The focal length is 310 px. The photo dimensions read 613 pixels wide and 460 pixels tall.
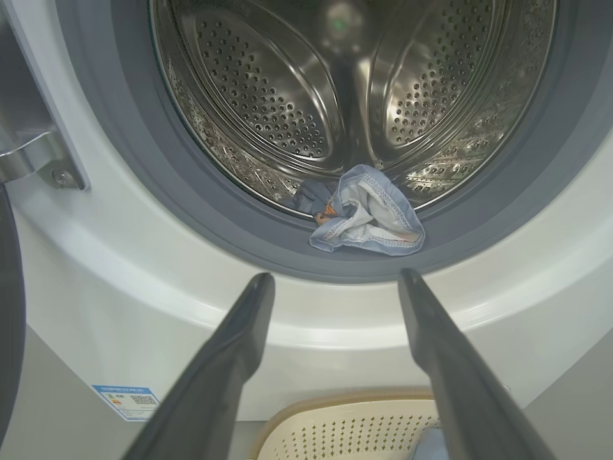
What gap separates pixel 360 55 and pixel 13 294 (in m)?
0.44

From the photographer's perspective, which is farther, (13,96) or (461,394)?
(13,96)

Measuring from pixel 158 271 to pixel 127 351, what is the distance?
0.370ft

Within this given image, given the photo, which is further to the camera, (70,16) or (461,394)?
(70,16)

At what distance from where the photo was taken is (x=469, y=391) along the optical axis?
0.219ft

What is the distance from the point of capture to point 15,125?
175 mm

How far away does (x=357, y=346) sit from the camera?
311 mm

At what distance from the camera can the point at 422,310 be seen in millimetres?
88

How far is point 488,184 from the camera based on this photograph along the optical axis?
0.24 metres

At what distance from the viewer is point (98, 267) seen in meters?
0.25

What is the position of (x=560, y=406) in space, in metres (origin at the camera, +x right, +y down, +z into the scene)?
(0.376, 0.263, 0.415)

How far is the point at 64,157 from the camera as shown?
19.7cm

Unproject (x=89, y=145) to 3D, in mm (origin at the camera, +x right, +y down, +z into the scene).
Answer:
(-128, -50, 197)

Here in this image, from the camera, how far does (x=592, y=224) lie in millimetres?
221

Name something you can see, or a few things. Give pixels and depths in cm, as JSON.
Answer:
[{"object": "small blue label", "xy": [126, 399], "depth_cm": 38.9}, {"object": "perforated steel drum", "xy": [294, 84], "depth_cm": 44.7}, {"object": "metal hinge", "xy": [33, 160], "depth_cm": 18.2}]

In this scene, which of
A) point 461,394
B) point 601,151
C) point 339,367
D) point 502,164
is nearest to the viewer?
point 461,394

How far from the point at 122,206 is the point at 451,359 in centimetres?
22.5

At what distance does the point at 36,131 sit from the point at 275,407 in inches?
14.19
